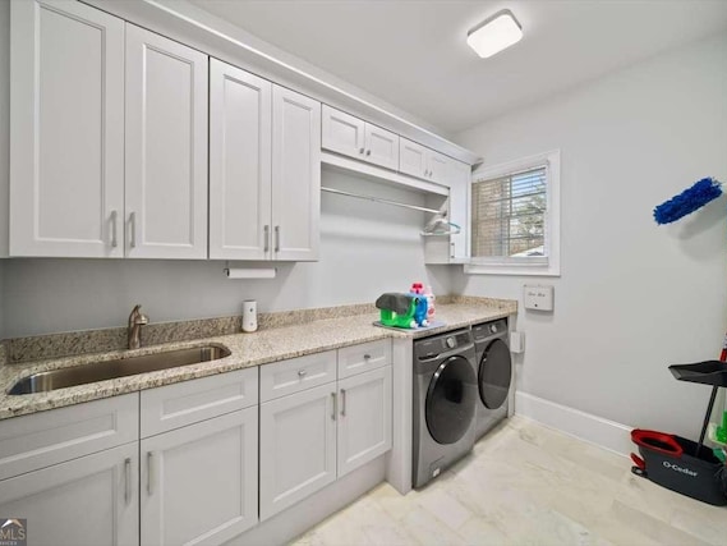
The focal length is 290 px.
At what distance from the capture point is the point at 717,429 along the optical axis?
1.70 m

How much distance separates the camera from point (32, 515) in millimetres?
850

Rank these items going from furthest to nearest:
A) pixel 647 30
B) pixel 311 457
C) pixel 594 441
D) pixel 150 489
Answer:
pixel 594 441, pixel 647 30, pixel 311 457, pixel 150 489

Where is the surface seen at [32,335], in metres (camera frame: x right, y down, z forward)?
(-1.45, 0.28, 1.24)

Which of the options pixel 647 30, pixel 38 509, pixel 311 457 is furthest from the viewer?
pixel 647 30

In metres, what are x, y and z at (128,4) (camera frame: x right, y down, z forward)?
(-0.98, -1.11, 1.18)

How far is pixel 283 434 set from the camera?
136cm

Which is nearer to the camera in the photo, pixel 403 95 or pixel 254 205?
pixel 254 205

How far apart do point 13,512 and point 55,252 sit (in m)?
0.84

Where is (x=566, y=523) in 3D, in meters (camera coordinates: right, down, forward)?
(1.05, 1.30, 1.55)

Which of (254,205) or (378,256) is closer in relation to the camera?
(254,205)

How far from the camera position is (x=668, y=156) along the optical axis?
198 centimetres

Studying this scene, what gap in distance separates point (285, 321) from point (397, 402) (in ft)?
2.94

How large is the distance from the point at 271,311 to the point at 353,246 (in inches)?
33.7

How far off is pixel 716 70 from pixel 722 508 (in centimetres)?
251

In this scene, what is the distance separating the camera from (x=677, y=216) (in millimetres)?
1806

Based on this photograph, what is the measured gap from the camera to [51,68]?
3.51ft

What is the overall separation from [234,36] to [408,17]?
106 centimetres

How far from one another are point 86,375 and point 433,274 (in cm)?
272

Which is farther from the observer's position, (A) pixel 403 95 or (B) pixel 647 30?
(A) pixel 403 95

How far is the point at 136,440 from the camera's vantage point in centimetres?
100

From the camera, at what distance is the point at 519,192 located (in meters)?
2.72

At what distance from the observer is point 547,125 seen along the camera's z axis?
2528mm
